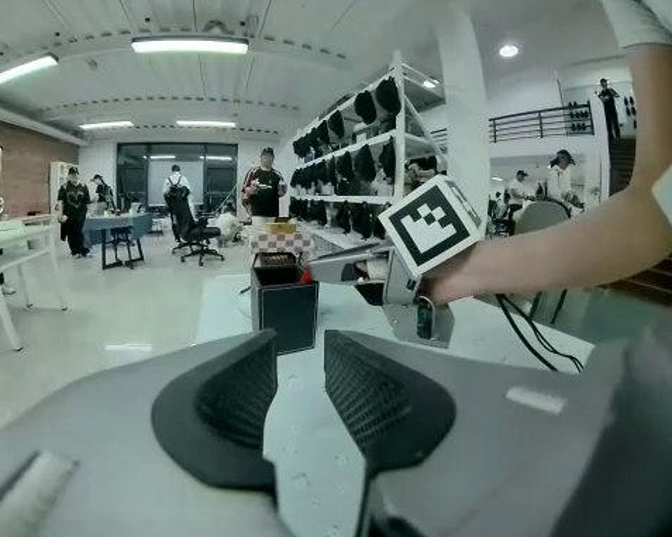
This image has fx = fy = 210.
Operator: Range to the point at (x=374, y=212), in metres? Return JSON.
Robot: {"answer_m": 1.424}
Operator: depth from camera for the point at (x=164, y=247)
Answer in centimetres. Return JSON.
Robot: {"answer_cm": 318.3}
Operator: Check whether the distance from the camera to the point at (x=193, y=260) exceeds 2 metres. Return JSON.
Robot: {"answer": true}
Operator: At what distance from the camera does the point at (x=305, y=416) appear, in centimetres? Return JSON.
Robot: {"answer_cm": 22.4}
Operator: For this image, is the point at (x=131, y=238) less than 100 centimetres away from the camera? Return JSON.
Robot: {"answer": false}
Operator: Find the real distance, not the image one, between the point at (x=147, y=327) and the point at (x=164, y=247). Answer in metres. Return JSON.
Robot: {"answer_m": 2.680}
